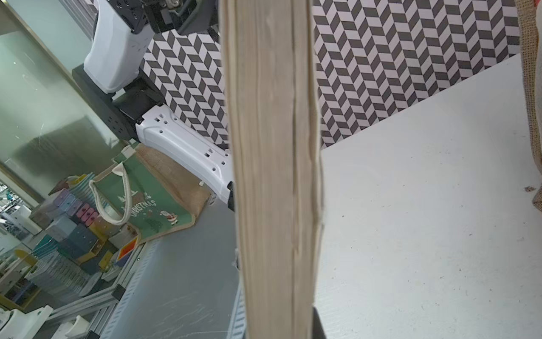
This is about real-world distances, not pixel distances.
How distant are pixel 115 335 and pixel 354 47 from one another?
2.461 ft

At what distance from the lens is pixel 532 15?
0.229 metres

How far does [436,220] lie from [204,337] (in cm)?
38.9

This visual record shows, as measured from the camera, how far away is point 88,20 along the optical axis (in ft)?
2.043

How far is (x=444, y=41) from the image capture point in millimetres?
590

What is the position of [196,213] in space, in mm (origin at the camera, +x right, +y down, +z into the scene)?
(-203, 111, 768)

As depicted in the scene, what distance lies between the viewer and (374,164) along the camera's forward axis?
0.574 meters

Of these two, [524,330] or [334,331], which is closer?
[524,330]

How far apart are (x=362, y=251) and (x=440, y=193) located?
144 millimetres

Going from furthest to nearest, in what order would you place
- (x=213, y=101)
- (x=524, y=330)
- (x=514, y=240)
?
(x=213, y=101)
(x=514, y=240)
(x=524, y=330)

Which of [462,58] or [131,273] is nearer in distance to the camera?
[462,58]

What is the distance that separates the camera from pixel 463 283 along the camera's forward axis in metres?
0.334

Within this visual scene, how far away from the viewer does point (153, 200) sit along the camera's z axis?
2.401 feet

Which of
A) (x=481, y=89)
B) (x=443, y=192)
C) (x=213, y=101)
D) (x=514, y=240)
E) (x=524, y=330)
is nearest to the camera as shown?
(x=524, y=330)

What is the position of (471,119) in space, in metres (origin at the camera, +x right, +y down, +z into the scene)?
(0.362, -0.085, 0.530)

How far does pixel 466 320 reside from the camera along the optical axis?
30.6 centimetres

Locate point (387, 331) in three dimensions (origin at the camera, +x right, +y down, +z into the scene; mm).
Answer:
(132, 172, 334)

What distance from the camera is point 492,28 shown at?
57.7 centimetres

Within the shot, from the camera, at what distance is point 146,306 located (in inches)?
23.52

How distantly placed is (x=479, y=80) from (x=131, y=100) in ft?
2.197

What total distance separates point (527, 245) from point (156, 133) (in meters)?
0.487

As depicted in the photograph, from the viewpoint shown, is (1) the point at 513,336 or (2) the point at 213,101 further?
(2) the point at 213,101

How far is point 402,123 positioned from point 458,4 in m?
0.230
